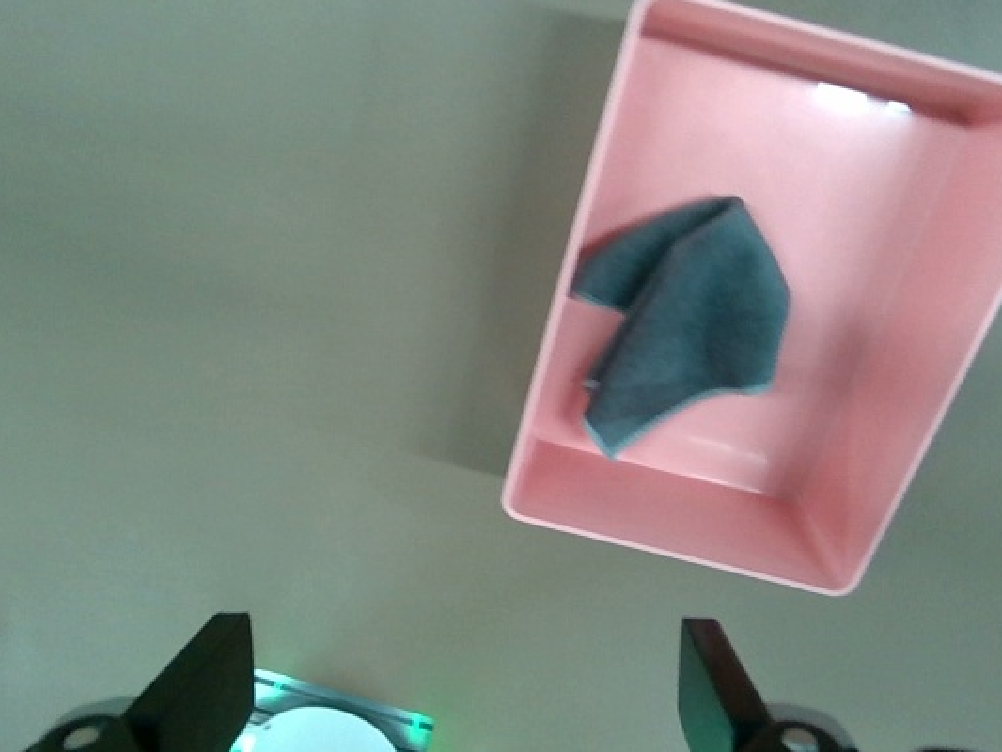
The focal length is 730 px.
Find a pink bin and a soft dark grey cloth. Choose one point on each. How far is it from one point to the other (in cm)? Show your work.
Pink bin: pixel (899, 173), depth ≈ 47.3 cm
Soft dark grey cloth: pixel (694, 277), depth ≈ 48.0 cm
Offset in the image plane ≈ 14.9 cm
Depth offset = 48.0 − 47.3 = 0.7 cm
Distance = √(offset in the image plane² + depth offset²) = √(14.9² + 0.7²) = 14.9 cm
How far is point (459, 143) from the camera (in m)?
0.49
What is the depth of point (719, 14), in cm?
37.0
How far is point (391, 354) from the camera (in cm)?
54.6
